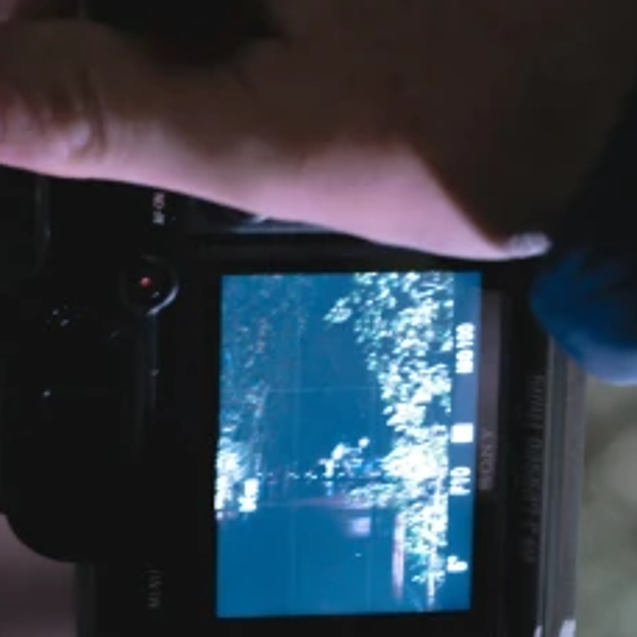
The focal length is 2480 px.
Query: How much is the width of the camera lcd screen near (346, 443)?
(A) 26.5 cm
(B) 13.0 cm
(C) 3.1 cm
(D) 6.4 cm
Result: D
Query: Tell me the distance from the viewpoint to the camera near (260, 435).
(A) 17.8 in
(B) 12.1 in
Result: A
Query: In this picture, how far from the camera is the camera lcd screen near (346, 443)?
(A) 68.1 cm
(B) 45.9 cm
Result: B
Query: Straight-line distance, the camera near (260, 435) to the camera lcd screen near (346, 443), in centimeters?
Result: 1.7 cm.
